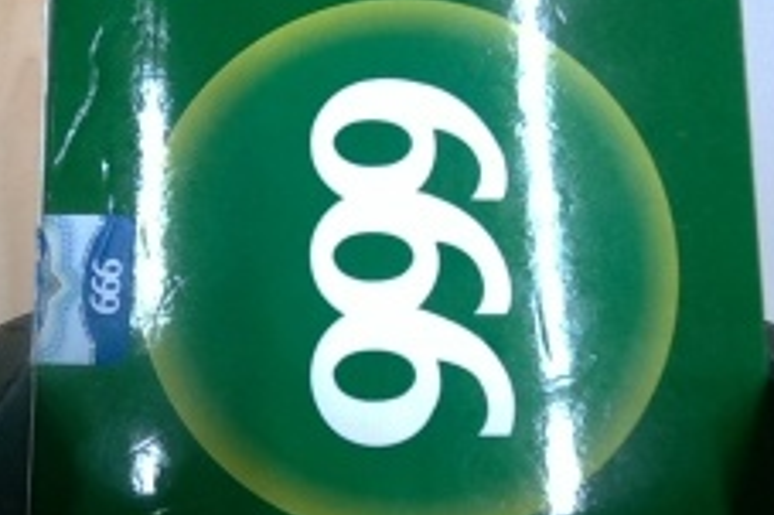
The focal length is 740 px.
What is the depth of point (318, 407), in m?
0.077
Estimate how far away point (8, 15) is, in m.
0.297
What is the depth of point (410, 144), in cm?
8.0
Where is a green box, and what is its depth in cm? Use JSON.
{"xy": [404, 363], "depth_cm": 7.8}
